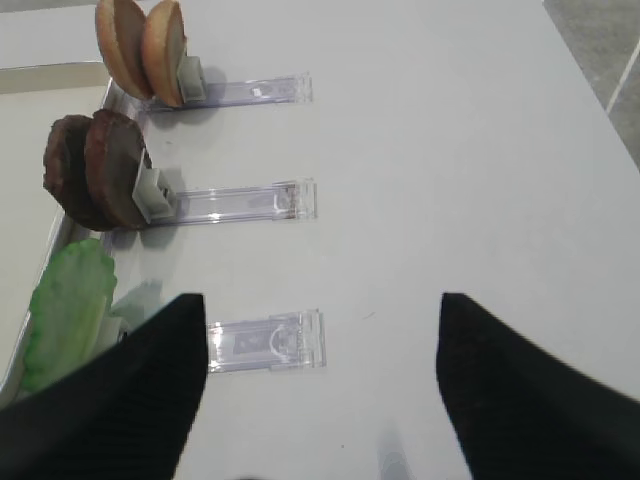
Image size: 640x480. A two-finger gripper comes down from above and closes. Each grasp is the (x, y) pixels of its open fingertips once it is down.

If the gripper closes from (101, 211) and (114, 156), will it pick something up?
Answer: No

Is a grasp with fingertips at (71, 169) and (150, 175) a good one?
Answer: Yes

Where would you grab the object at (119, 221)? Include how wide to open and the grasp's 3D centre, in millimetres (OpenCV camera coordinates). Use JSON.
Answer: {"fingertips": [[68, 177], [155, 158]], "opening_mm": 62, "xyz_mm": [-153, -41, 358]}

